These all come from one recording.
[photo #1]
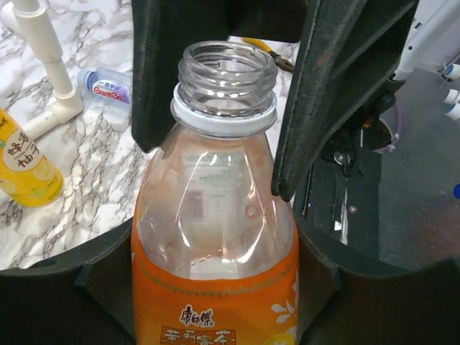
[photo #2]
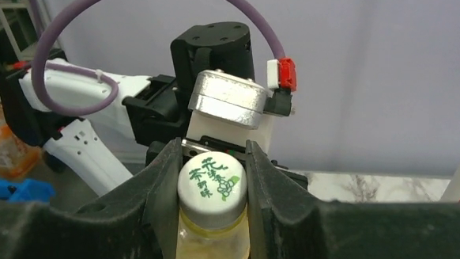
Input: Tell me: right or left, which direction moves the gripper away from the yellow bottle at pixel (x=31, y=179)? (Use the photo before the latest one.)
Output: Right.
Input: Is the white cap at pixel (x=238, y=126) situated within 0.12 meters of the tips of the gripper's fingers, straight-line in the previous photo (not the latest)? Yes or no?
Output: Yes.
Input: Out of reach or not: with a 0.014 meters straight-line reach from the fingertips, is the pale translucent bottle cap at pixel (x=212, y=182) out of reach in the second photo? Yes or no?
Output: Yes.
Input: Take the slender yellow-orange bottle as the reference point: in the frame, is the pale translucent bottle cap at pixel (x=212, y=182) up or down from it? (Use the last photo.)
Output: Up.
